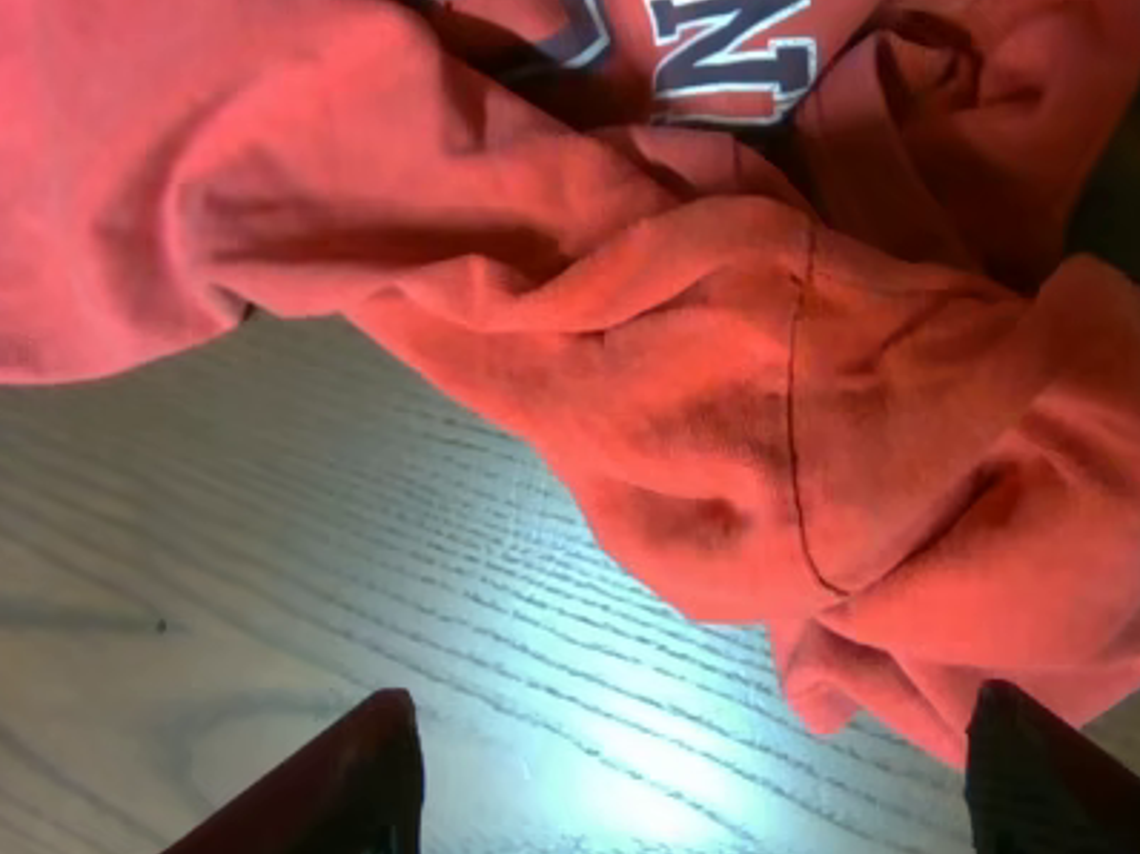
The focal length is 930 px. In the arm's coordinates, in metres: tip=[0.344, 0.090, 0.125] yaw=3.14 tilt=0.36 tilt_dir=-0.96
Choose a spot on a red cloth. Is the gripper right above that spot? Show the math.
Red cloth: pixel (133, 127)
Going straight down, the gripper lands at: (779, 558)
Error right in the picture: about -0.166 m
Error up in the picture: about 0.088 m
Picture right, in the arm's axes = (cos(yaw), sin(yaw)) = (cos(3.14), sin(3.14)) = (-1.000, 0.002)
Picture up, in the arm's axes = (-sin(yaw), cos(yaw)) = (-0.002, -1.000)
Move = error right * picture right + error up * picture up = -0.166 * (-1.000, 0.002) + 0.088 * (-0.002, -1.000) = (0.166, -0.088) m
Goal = tip + move = (0.344, 0.090) + (0.166, -0.088) = (0.510, 0.002) m
Length of the move = sqrt(0.166^2 + (-0.088)^2) = 0.188 m
Lined up (within 0.02 m)? 0.188 >= 0.02, so no
